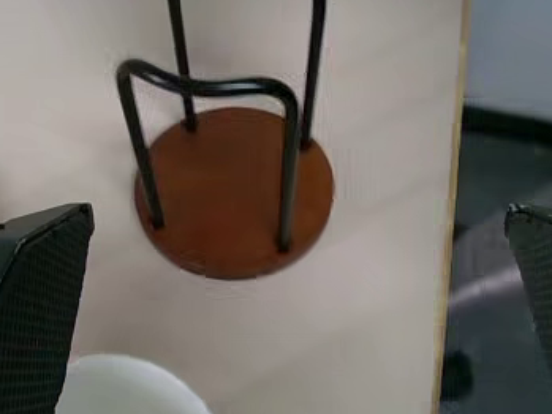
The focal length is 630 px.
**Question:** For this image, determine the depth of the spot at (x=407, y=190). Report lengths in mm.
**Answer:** In this image, the depth of the spot at (x=407, y=190) is roughly 339 mm.

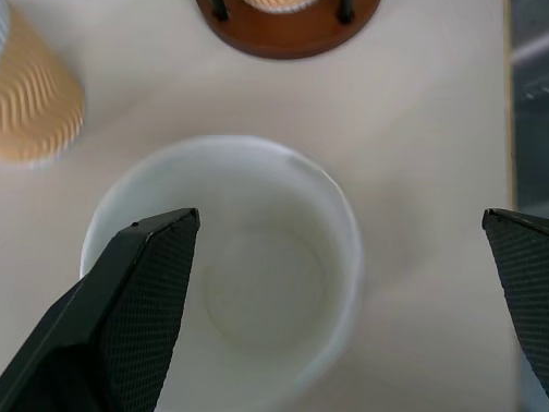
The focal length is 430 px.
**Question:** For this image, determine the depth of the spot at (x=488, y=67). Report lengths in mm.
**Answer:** In this image, the depth of the spot at (x=488, y=67) is roughly 218 mm.

